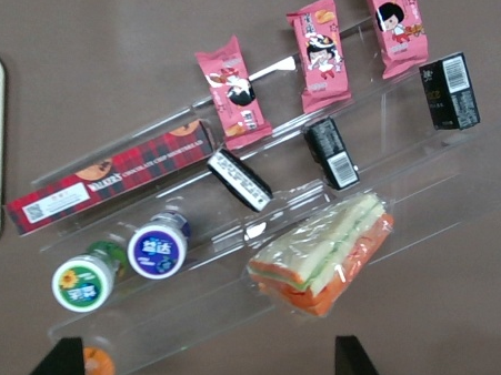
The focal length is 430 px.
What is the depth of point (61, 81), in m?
0.560
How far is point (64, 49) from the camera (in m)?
0.554
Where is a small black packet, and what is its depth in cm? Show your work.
Pixel: (447, 77)
Edges: (440, 59), (459, 128)
Size in the image = √((459 - 440)² + (128 - 59)²) = 72 px
Real size ≈ 7.0 cm
Distance from the camera = focal length × real size / size in the image = 430 × 7.0 / 72 = 41.8 cm
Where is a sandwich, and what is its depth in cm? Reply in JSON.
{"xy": [313, 262], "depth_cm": 34.0}
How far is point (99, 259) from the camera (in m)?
0.434
